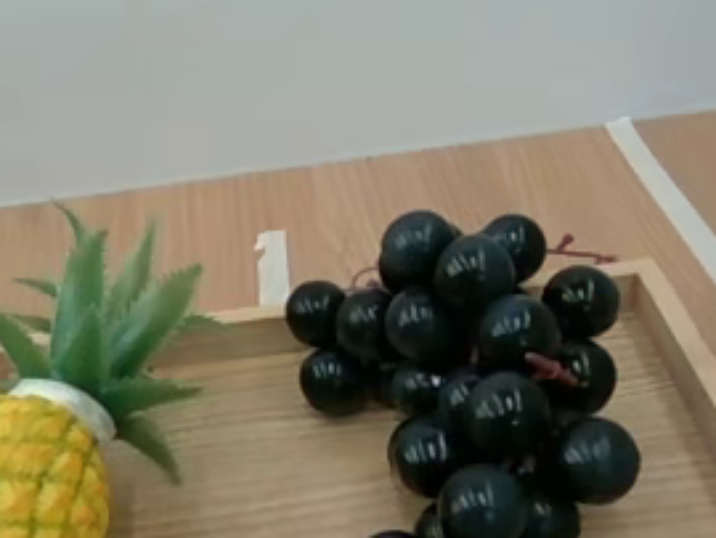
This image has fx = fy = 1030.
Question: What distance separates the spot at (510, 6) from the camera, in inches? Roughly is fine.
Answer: 18

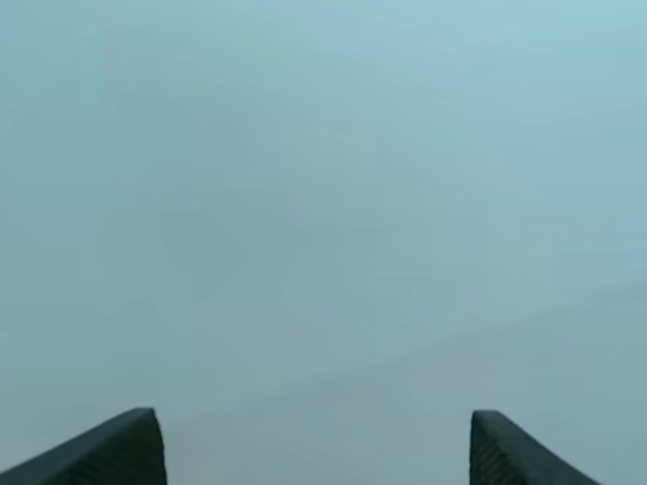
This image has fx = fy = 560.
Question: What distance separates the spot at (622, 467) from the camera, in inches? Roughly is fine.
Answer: 14

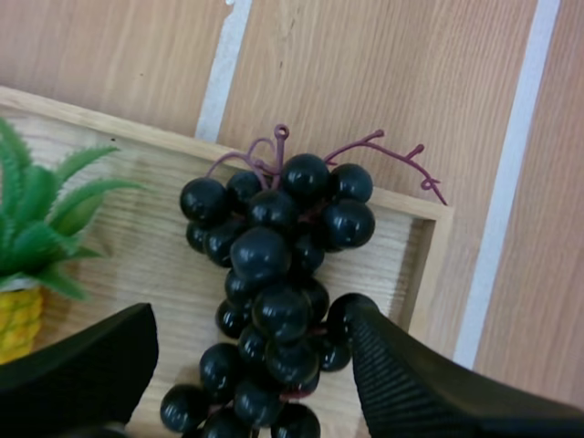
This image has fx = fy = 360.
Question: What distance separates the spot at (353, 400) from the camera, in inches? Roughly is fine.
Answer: 7

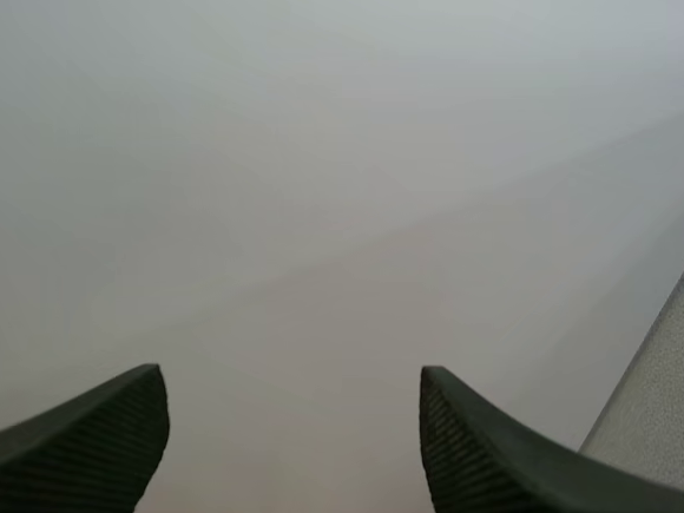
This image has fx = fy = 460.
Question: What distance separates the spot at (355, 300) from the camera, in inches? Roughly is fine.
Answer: 16

